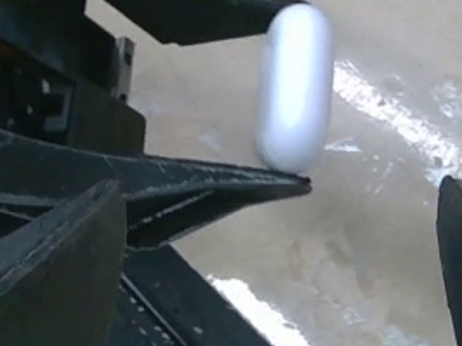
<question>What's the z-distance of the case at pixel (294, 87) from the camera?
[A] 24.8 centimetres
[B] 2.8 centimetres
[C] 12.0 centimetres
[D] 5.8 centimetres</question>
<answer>[A]</answer>
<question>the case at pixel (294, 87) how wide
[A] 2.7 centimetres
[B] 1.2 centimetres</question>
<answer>[A]</answer>
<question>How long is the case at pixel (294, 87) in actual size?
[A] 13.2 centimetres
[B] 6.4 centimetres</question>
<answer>[B]</answer>
